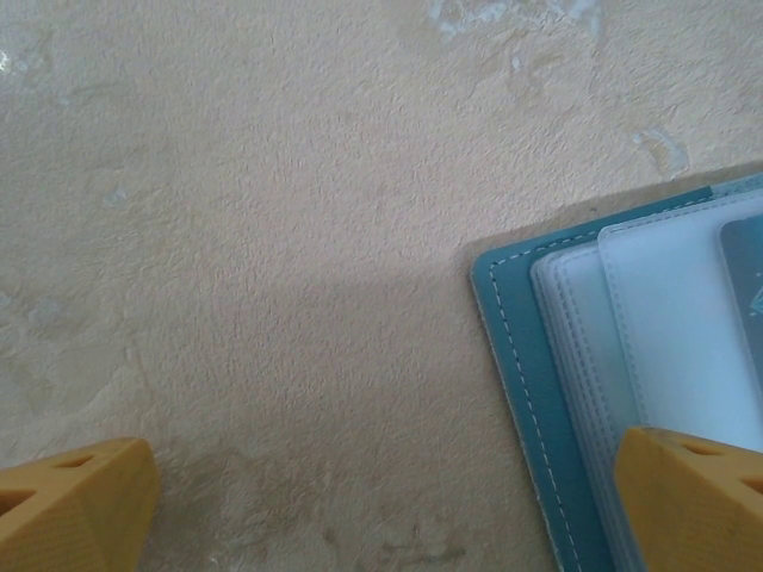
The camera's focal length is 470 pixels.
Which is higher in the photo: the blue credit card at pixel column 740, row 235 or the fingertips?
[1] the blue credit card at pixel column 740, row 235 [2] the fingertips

1

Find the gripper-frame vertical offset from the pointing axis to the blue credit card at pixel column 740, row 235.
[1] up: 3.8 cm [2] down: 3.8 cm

1

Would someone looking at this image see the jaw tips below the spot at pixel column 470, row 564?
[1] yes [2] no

2

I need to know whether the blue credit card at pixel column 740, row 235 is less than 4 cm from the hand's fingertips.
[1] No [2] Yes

1

